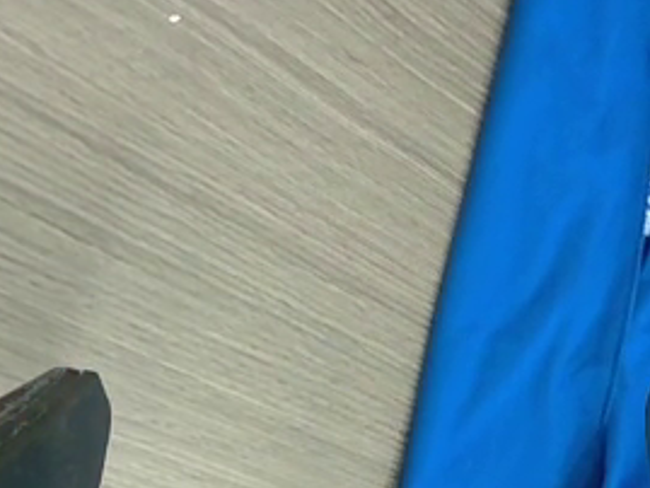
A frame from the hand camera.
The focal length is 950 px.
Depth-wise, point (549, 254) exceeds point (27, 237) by 116 millimetres.
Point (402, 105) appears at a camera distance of 399 millimetres.
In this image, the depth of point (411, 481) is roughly 383 millimetres.
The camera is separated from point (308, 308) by 370 millimetres.
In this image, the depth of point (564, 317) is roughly 433 millimetres.
